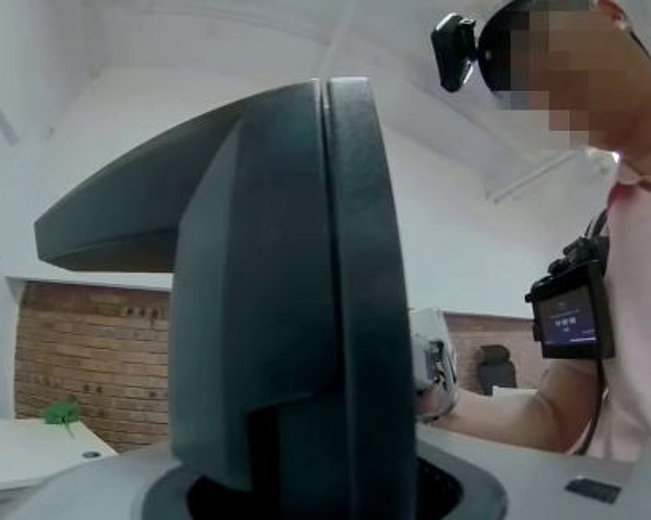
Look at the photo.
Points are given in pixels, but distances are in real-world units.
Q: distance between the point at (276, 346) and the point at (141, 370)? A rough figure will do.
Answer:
134 cm
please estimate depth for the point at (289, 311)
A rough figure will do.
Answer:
6 cm
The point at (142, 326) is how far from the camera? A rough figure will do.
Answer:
100 cm
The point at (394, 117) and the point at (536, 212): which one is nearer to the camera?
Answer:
the point at (394, 117)
